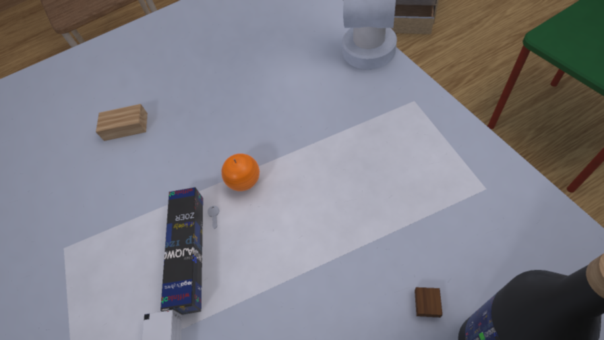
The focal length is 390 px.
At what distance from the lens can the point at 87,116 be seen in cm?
80.3

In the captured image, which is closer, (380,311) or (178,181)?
(380,311)

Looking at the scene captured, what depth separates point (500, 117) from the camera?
1662mm

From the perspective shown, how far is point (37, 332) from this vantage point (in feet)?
1.88

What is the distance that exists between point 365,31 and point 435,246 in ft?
1.34

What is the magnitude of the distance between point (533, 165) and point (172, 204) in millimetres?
1438

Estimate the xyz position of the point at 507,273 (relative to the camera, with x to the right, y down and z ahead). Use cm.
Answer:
(28.3, 14.3, 53.6)

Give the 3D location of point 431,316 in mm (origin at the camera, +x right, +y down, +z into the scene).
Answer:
(172, 195, 516)

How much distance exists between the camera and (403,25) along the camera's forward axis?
1961mm

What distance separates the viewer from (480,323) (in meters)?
0.41

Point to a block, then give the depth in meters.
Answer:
(122, 122), 0.737 meters

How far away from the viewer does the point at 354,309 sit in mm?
535

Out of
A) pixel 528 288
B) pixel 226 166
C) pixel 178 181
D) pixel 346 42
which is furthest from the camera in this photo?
pixel 346 42

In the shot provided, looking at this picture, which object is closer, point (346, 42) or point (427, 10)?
point (346, 42)

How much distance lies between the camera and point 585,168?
133.4 centimetres

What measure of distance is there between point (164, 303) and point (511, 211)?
1.701 ft

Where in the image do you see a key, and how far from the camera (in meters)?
[214, 214], 0.638 meters

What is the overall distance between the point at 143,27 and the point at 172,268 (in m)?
0.65

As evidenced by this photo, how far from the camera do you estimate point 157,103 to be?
0.80 m

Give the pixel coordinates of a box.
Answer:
(183,253)
